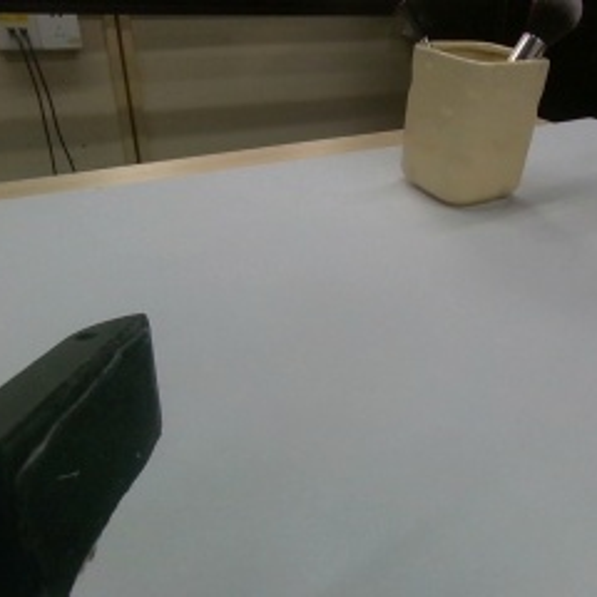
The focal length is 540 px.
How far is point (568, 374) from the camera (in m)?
0.267
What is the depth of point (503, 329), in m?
0.294
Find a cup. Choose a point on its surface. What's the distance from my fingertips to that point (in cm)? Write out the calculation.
Where the fingertips would meet: at (402, 334), depth ≈ 11.4 cm
Cup: at (473, 93), depth ≈ 37.4 cm
Forward = object depth - fingertip depth = 37.4 - 11.4 = 26.0 cm
Right of the fingertips ≈ 7.2 cm
Down from the fingertips ≈ -15.0 cm
Total distance = √(forward² + right² + down²) = √(26.0² + 7.2² + (-15.0)²) = 30.9 cm
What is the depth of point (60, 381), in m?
0.068
